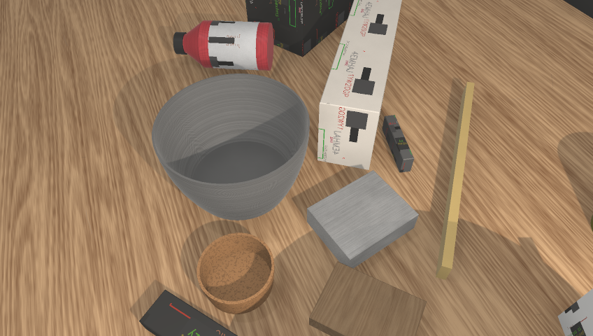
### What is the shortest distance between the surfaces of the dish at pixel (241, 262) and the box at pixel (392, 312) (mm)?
43 mm.

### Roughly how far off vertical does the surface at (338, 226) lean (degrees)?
90 degrees.

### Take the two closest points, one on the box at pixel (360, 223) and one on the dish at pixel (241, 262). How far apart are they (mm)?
55 mm.

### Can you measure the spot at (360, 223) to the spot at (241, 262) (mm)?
121 mm.

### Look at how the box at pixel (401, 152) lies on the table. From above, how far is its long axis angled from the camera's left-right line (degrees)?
81 degrees.

